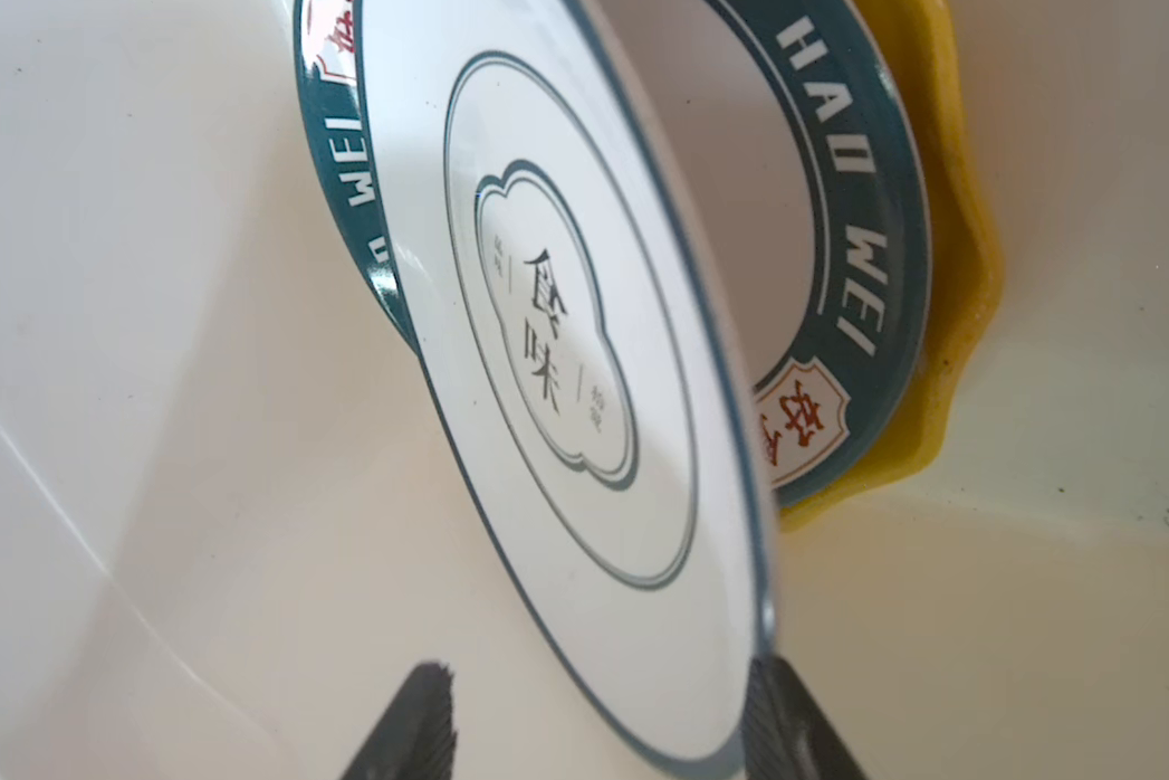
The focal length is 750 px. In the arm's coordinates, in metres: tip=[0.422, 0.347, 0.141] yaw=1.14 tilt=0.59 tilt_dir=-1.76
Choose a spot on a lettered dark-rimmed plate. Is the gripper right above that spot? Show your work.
Lettered dark-rimmed plate: pixel (845, 134)
Spot straight below the gripper: (678, 572)
Error right in the picture ~ -0.004 m
Error up in the picture ~ 0.041 m
Picture right, in the arm's axes = (cos(yaw), sin(yaw)) = (cos(1.14), sin(1.14)) = (0.418, 0.909)
Picture up, in the arm's axes = (-sin(yaw), cos(yaw)) = (-0.909, 0.418)
Move = error right * picture right + error up * picture up = -0.004 * (0.418, 0.909) + 0.041 * (-0.909, 0.418) = (-0.039, 0.014) m
New position = tip + move = (0.422, 0.347) + (-0.039, 0.014) = (0.383, 0.361) m
Length of the move = sqrt((-0.039)**2 + 0.014**2) = 0.041 m
Lined up (within 0.02 m)? 0.041 >= 0.02, so no
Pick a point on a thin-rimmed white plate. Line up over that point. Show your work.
Thin-rimmed white plate: pixel (557, 333)
Spot straight below the gripper: (678, 572)
Error right in the picture ~ -0.034 m
Error up in the picture ~ 0.017 m
Picture right, in the arm's axes = (cos(yaw), sin(yaw)) = (cos(1.14), sin(1.14)) = (0.418, 0.909)
Picture up, in the arm's axes = (-sin(yaw), cos(yaw)) = (-0.909, 0.418)
Move = error right * picture right + error up * picture up = -0.034 * (0.418, 0.909) + 0.017 * (-0.909, 0.418) = (-0.030, -0.024) m
New position = tip + move = (0.422, 0.347) + (-0.030, -0.024) = (0.392, 0.323) m
Length of the move = sqrt((-0.030)**2 + (-0.024)**2) = 0.038 m
Already lined up (within 0.02 m)? 0.038 >= 0.02, so no
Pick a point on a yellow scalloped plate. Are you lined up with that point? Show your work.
Yellow scalloped plate: pixel (942, 98)
Spot straight below the gripper: (678, 572)
Error right in the picture ~ 0.009 m
Error up in the picture ~ 0.046 m
Picture right, in the arm's axes = (cos(yaw), sin(yaw)) = (cos(1.14), sin(1.14)) = (0.418, 0.909)
Picture up, in the arm's axes = (-sin(yaw), cos(yaw)) = (-0.909, 0.418)
Move = error right * picture right + error up * picture up = 0.009 * (0.418, 0.909) + 0.046 * (-0.909, 0.418) = (-0.038, 0.027) m
New position = tip + move = (0.422, 0.347) + (-0.038, 0.027) = (0.384, 0.374) m
Length of the move = sqrt((-0.038)**2 + 0.027**2) = 0.047 m
Lined up (within 0.02 m)? 0.047 >= 0.02, so no
